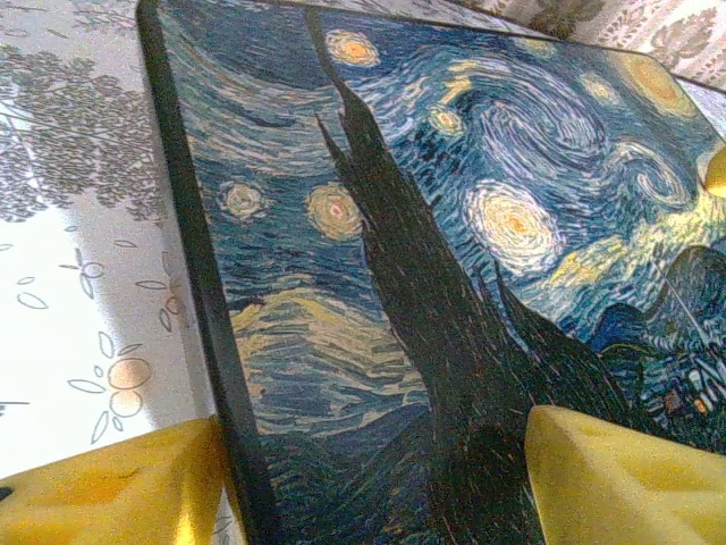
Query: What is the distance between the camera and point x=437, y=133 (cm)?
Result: About 12.9 cm.
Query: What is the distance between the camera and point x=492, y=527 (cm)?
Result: About 8.2 cm.
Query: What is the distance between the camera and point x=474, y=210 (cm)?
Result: About 12.0 cm.
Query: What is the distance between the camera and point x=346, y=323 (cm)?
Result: About 9.0 cm.
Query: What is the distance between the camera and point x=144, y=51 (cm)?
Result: About 10.6 cm.
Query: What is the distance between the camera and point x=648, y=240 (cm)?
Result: About 14.2 cm.
